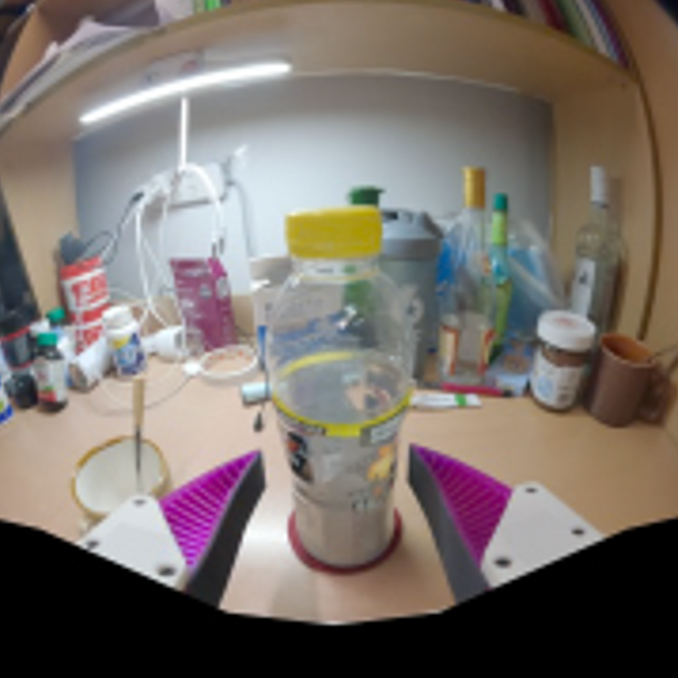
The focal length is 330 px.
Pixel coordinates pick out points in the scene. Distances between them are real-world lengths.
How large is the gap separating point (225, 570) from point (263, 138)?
2.257 ft

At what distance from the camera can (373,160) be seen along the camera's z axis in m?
0.585

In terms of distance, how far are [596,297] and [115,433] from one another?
0.684 meters

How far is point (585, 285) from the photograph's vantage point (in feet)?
1.235

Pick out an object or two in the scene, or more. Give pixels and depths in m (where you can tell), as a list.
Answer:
- pale wooden worktop (24, 479)
- brown-lidded jar (562, 361): 0.330 m
- small purple-rimmed dish (119, 471): 0.232 m

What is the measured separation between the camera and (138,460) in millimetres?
237

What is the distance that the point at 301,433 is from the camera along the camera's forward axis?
150 mm

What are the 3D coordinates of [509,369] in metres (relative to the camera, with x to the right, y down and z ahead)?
(0.252, 0.047, 0.443)

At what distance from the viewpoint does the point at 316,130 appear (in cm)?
55.9

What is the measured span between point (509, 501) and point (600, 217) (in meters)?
0.468

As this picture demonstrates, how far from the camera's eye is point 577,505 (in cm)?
21.7

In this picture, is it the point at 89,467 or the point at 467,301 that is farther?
the point at 467,301

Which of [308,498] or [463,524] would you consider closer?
[463,524]

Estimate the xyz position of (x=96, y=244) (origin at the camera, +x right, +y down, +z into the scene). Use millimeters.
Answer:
(-608, -229, 636)

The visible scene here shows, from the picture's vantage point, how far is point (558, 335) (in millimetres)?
327

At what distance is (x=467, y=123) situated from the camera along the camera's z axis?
0.534m

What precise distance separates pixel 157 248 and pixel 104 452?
567mm

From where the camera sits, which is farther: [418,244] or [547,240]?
[547,240]
